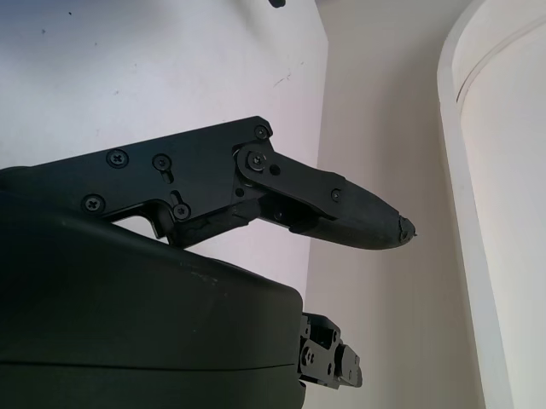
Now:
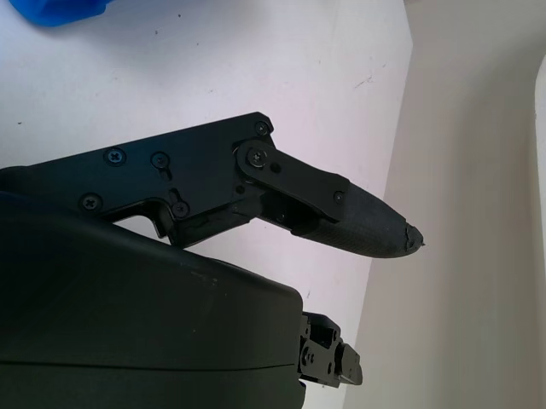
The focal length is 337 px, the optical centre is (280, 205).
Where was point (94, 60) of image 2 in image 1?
out of view
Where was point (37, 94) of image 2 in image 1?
out of view
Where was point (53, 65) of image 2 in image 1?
out of view
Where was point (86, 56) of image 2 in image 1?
out of view
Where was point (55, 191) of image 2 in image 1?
on the gripper
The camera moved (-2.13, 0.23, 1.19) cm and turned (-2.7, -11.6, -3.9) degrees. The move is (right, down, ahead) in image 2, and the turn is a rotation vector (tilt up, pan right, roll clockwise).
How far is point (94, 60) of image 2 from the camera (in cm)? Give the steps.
In image 1: out of view, so can't triangulate
Depth ≈ 17.1 cm
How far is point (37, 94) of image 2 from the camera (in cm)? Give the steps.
In image 1: out of view, so can't triangulate
Depth ≈ 15.2 cm
